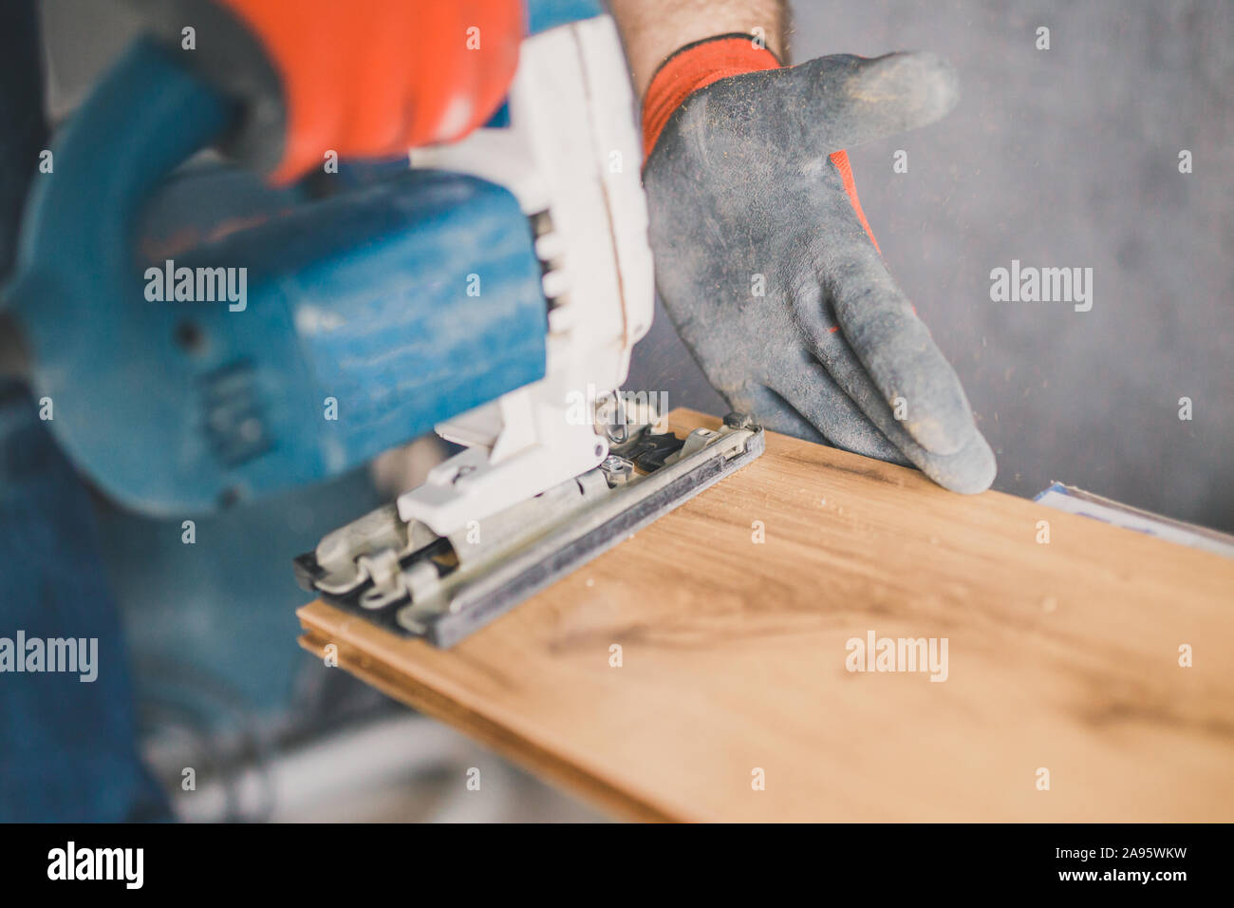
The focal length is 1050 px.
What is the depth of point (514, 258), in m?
0.347
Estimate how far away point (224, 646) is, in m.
0.499
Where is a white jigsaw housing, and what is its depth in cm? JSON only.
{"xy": [579, 278], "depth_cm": 36.4}
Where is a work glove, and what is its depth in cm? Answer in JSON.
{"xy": [798, 251], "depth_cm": 46.8}
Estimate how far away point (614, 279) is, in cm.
37.3
